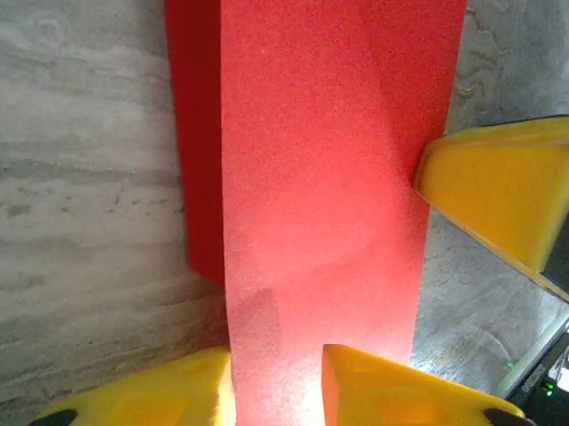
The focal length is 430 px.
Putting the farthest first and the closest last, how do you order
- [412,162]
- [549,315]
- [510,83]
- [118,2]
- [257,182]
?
[549,315] → [510,83] → [412,162] → [257,182] → [118,2]

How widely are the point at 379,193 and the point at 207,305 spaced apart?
5.7cm

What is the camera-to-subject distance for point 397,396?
71 mm

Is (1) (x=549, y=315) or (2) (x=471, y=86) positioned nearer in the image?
(2) (x=471, y=86)

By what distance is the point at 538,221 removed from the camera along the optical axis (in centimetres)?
10.9

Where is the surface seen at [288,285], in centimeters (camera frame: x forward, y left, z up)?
(10.2, -0.1, -1.7)

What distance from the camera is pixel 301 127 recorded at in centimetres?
9.0

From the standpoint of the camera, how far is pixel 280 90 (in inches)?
3.26

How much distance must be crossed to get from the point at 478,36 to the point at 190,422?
0.139 metres

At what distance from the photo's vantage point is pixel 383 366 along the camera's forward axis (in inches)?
3.10

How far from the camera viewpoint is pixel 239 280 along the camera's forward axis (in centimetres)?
9.0

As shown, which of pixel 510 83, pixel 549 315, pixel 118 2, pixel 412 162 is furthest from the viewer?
pixel 549 315

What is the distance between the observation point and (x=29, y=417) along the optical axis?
0.239 ft

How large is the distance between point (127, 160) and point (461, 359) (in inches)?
8.72

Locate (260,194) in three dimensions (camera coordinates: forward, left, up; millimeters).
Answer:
(87, 5, 4)

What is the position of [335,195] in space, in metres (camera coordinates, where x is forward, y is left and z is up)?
(0.105, -0.012, 0.004)

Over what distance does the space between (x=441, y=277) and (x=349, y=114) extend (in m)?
0.105

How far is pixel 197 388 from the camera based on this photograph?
71mm

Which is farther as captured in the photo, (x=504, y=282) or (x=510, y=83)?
(x=504, y=282)

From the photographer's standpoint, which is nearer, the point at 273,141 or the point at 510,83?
the point at 273,141

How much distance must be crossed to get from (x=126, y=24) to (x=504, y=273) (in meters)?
0.235

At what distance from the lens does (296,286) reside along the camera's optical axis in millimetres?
105
